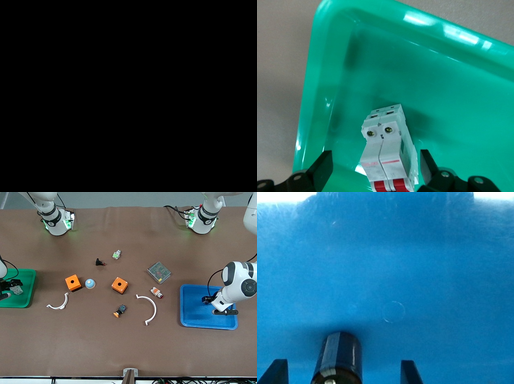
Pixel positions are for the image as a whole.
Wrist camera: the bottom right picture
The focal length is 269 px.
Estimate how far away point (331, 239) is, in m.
0.18
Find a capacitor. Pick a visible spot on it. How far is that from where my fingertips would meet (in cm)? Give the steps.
Where the fingertips would meet: pixel (343, 381), depth ≈ 16.4 cm
Capacitor: pixel (338, 370), depth ≈ 15.4 cm
Ahead = object depth - fingertip depth = 15.4 - 16.4 = -1.0 cm
Right of the fingertips ≈ -0.2 cm
Down from the fingertips ≈ -1.0 cm
Total distance = sqrt(ahead^2 + right^2 + down^2) = sqrt((-1.0)^2 + (-0.2)^2 + (-1.0)^2) = 1.4 cm
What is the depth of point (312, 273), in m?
0.18
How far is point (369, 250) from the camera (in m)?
0.18
